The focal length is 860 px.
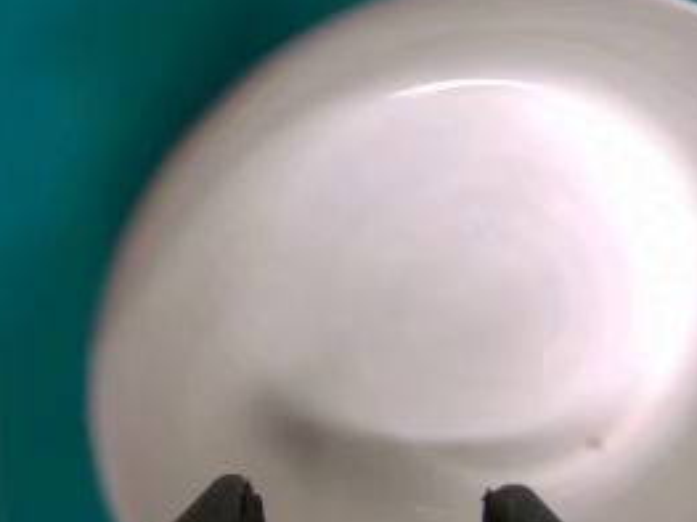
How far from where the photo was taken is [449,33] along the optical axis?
0.14 metres

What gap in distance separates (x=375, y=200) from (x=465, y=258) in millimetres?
19

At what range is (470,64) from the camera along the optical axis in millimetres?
145

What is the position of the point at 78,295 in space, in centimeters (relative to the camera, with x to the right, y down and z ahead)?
(-5.2, 0.6, 16.7)

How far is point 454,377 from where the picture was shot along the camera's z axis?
0.533 ft

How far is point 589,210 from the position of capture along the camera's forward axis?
0.494 ft

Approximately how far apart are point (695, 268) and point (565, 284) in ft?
0.07

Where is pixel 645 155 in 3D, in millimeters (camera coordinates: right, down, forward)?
(51, -18, 146)

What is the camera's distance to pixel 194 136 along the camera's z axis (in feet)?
0.52

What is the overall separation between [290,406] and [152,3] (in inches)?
3.08

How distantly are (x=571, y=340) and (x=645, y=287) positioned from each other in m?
0.02

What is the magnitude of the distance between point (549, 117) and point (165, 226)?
71 mm

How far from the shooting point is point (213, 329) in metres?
0.16

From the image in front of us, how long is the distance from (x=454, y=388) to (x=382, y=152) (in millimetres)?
47

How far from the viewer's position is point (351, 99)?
14.8 centimetres

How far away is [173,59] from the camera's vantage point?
15.6 cm

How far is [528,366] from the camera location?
0.16 meters

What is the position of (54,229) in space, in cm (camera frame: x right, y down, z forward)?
(-5.5, -0.6, 16.4)
